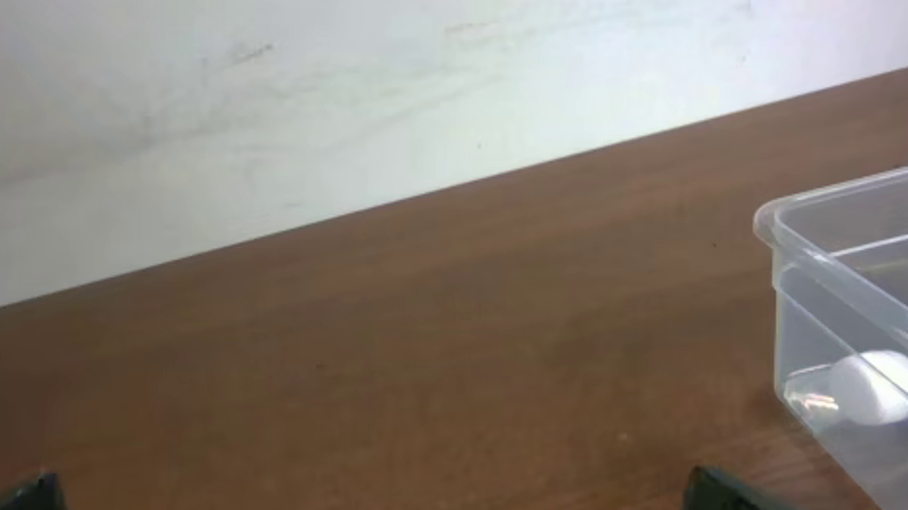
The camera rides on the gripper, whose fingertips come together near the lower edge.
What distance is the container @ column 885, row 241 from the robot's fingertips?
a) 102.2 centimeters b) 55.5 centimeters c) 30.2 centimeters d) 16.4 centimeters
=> c) 30.2 centimeters
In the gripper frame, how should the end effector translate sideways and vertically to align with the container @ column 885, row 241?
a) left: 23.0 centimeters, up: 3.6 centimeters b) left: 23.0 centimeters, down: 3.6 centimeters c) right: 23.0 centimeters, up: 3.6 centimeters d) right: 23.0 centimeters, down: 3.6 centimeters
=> d) right: 23.0 centimeters, down: 3.6 centimeters
